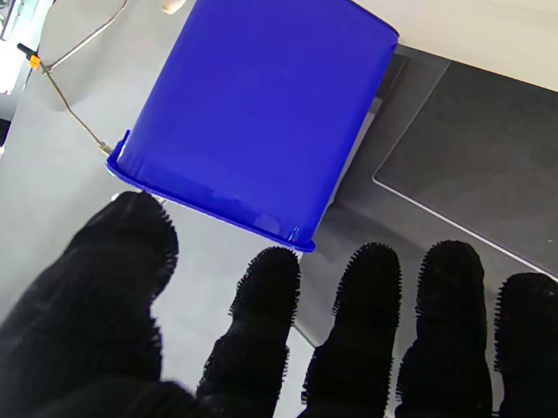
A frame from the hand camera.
pixel column 427, row 212 distance from lens - 506 mm
Euclidean pixel column 188, row 306–pixel column 351, row 118 - 420 mm
pixel column 68, row 216 depth estimate - 984 mm
camera-to-pixel column 251, row 108 distance - 434 mm
